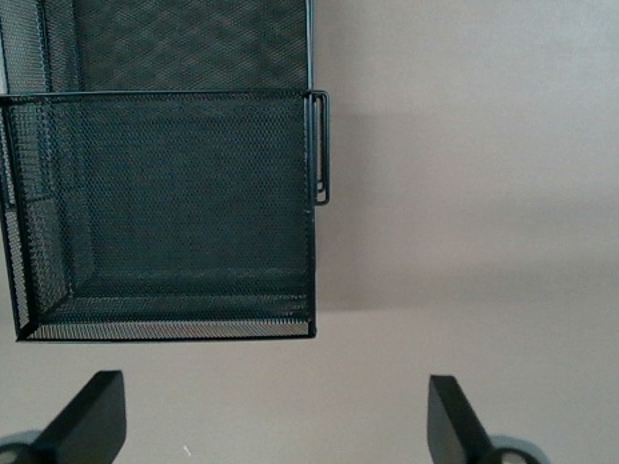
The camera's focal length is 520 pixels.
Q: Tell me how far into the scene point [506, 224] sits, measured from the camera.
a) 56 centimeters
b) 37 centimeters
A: a
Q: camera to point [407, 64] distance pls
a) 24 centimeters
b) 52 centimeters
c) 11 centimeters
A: b
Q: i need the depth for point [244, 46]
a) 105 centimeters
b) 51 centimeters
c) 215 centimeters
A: b
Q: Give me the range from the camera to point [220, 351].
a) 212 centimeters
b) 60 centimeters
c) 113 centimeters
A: b
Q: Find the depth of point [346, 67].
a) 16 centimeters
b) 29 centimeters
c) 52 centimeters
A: c
